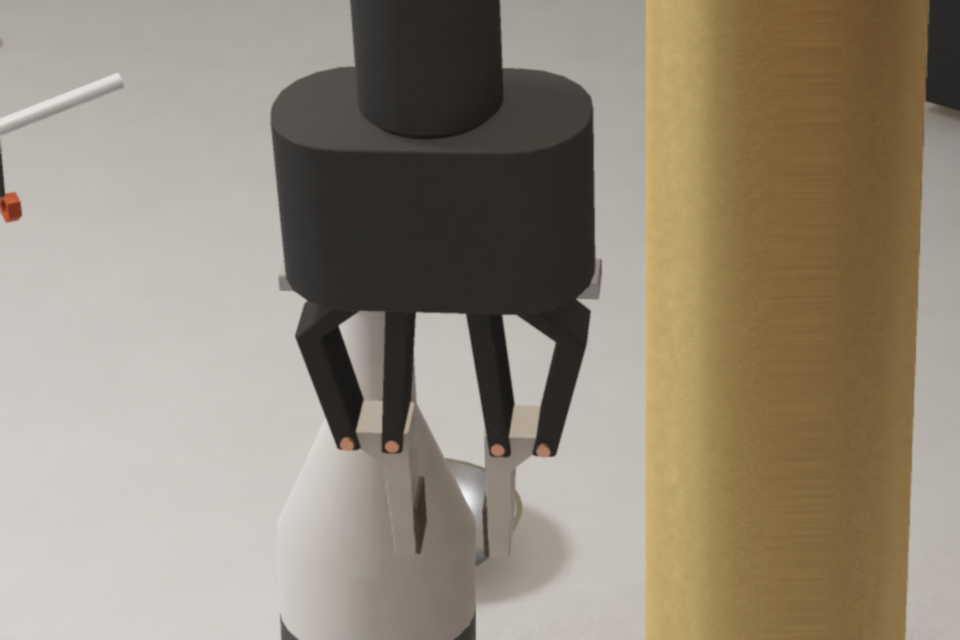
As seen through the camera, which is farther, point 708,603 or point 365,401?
point 365,401

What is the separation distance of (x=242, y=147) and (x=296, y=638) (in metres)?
0.912

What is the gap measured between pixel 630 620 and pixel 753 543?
0.829 meters

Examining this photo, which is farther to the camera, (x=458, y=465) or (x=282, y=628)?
(x=458, y=465)

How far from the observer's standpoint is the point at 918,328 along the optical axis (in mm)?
1523

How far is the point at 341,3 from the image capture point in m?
2.107

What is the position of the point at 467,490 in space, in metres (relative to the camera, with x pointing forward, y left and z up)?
(1.300, 0.007, -0.091)

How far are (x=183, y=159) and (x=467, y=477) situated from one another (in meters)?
0.557

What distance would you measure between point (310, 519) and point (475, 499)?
0.393m

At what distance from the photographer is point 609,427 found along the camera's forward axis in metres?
1.403

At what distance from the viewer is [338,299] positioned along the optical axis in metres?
0.755

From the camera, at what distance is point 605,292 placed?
1.570 m

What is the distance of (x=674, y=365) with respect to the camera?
0.397 m

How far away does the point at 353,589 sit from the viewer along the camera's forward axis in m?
0.903

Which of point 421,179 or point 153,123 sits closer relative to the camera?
point 421,179

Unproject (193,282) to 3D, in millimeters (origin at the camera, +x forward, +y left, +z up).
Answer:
(1583, 186, 24)

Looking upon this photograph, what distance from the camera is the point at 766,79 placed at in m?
0.373
